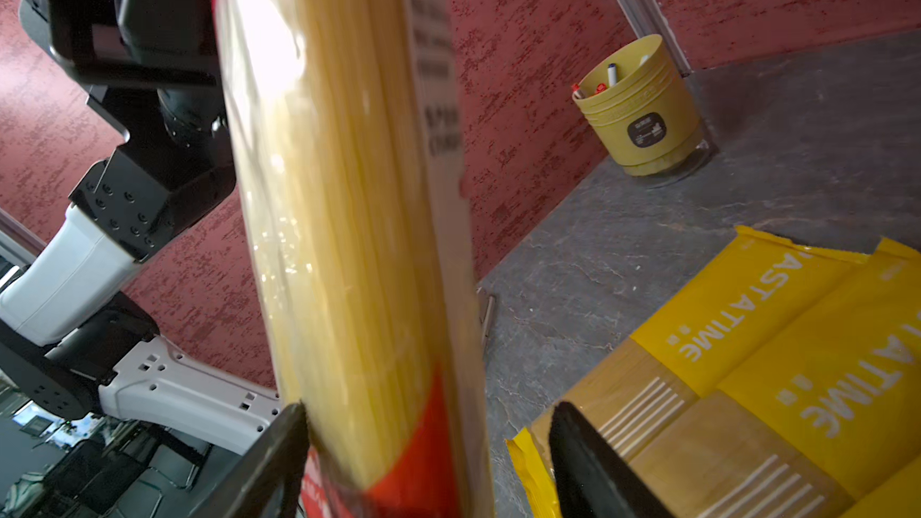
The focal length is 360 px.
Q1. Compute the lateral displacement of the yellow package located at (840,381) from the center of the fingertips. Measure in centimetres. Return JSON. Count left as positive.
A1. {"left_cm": -25.1}

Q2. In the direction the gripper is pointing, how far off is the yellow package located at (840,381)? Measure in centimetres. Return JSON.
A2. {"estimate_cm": 9.3}

